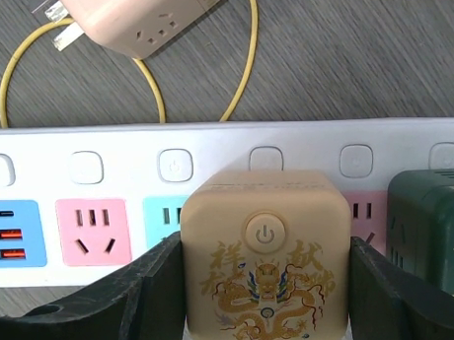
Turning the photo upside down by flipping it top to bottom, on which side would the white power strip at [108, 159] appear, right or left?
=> Left
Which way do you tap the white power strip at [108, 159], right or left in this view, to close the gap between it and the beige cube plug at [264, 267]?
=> Right
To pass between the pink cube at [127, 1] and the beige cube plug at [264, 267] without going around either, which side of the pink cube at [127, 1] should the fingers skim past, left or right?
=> Right
